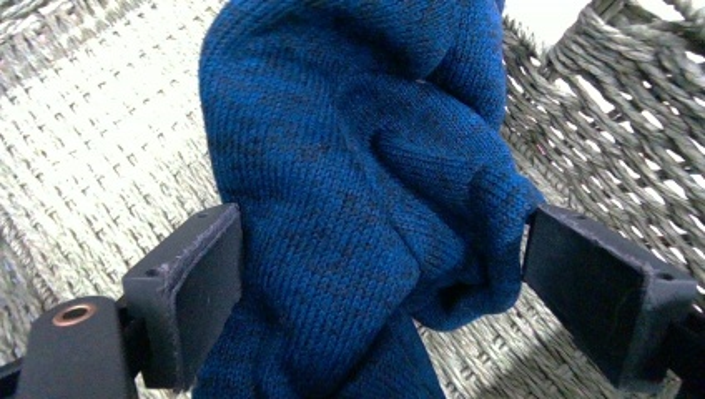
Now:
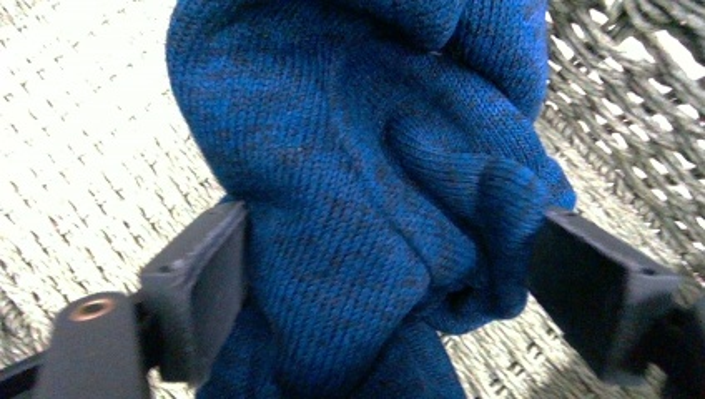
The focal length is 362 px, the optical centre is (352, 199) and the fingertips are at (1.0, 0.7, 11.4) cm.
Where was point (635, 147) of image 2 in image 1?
[579, 166]
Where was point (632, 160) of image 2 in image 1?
[578, 177]
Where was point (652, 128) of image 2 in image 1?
[587, 151]
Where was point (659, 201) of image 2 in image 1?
[603, 213]
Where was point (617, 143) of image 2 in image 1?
[566, 163]
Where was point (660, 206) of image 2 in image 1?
[604, 218]
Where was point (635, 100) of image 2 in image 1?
[572, 127]
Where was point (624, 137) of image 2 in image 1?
[569, 157]
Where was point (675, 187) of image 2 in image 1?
[612, 199]
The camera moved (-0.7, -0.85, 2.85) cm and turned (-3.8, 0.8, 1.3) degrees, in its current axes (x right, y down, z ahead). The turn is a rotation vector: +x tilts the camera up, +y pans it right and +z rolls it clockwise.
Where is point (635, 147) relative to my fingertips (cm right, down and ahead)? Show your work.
In image 1: (579, 166)
Lens distortion: small
Without the rotation = (579, 166) rotated by (3.8, -0.8, -1.3) degrees = (573, 137)
Disparity in x = 573 − 635 = -62 px
Pixels from centre = 573 − 352 = 221 px
Depth = (focal length × move right − pixels from centre × move ahead) / disparity = (362 × (-0.7) − 221 × 2.85) / (-62) = (-253.4 − 629.85) / (-62) = -883.25 / (-62) = 14.2 cm
Right of the camera = (x − centre x) × depth / focal length = (635 − 352) × 14.2 / 362 = 11.1 cm
Down from the camera = (y − centre y) × depth / focal length = (147 − 199) × 14.2 / 362 = -2.0 cm
Offset = (right, down, depth) − fingertips = (11.1, -2.0, 14.2) − (1.0, 0.7, 11.4) = (10.1, -2.7, 2.8) cm
Between the fingers? no
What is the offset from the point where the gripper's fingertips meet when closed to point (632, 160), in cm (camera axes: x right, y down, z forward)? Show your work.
In image 1: (578, 177)
Lens distortion: small
Without the rotation = (578, 177) rotated by (3.8, -0.8, -1.3) degrees = (572, 148)
Disparity in x = 572 − 632 = -60 px
Pixels from centre = 572 − 352 = 220 px
Depth = (focal length × move right − pixels from centre × move ahead) / disparity = (362 × (-0.7) − 220 × 2.85) / (-60) = (-253.4 − 627) / (-60) = -880.4 / (-60) = 14.7 cm
Right of the camera = (x − centre x) × depth / focal length = (632 − 352) × 14.7 / 362 = 11.4 cm
Down from the camera = (y − centre y) × depth / focal length = (160 − 199) × 14.7 / 362 = -1.6 cm
Offset = (right, down, depth) − fingertips = (11.4, -1.6, 14.7) − (1.0, 0.7, 11.4) = (10.4, -2.3, 3.3) cm
Between the fingers? no
